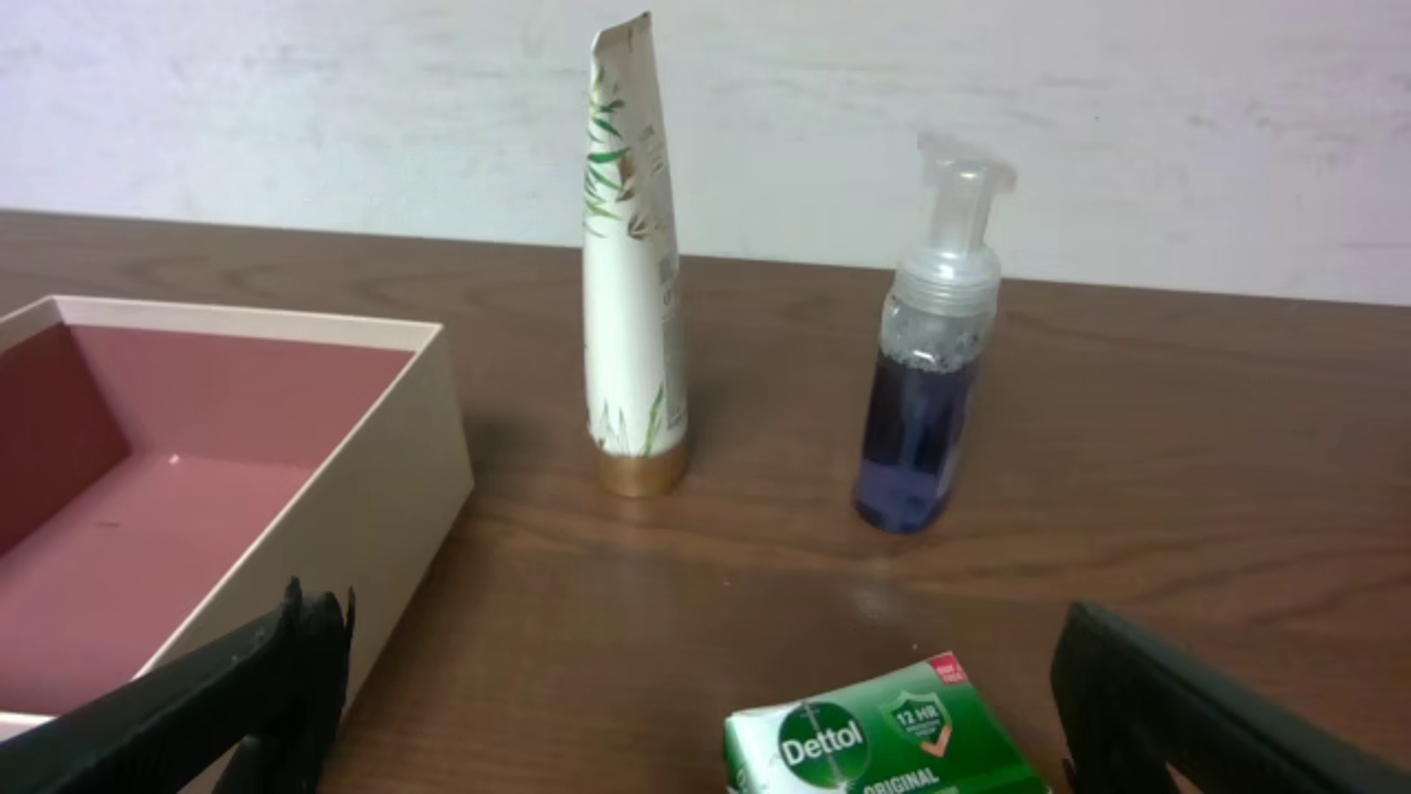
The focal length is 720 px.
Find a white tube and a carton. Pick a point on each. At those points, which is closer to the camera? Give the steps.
White tube: pixel (629, 265), depth ≈ 28.7 cm
Carton: pixel (882, 739), depth ≈ 19.5 cm
Comparison: 19.5 < 28.7
Closer to the camera: carton
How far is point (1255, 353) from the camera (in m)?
0.487
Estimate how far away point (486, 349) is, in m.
0.474
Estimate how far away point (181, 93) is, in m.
0.593
